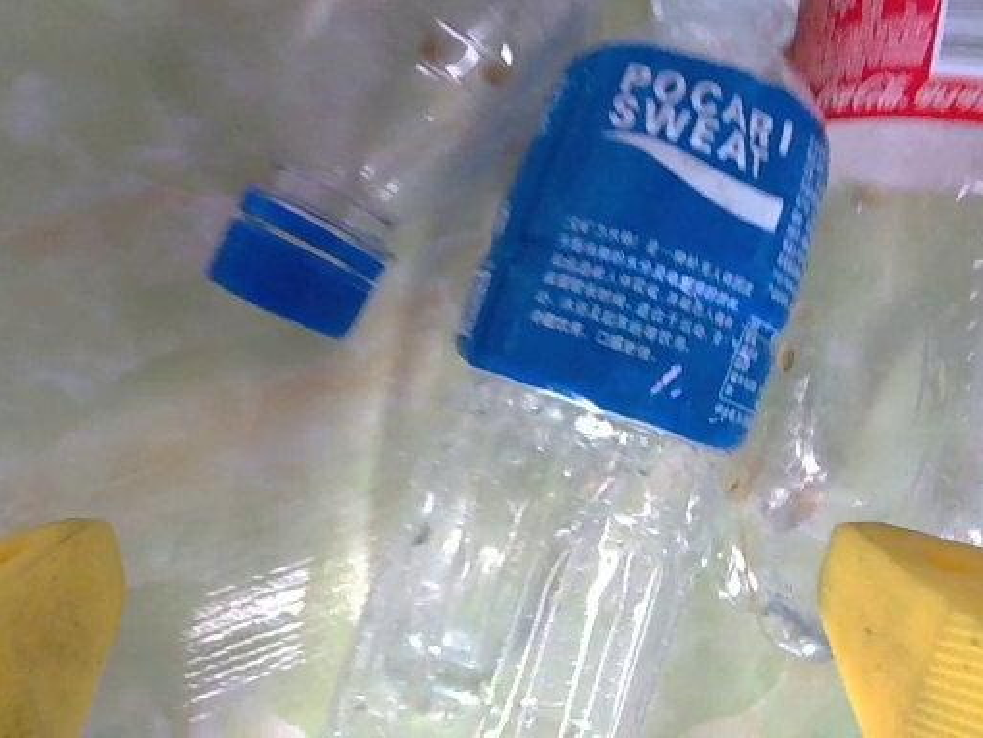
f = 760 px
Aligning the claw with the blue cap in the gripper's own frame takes 30 mm to the left and 11 mm up.
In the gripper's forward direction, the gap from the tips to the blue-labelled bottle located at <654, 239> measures 54 mm.
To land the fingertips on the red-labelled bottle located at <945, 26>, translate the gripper 96 mm to the right, 42 mm up and 91 mm forward.
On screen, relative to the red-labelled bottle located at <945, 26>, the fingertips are lower.
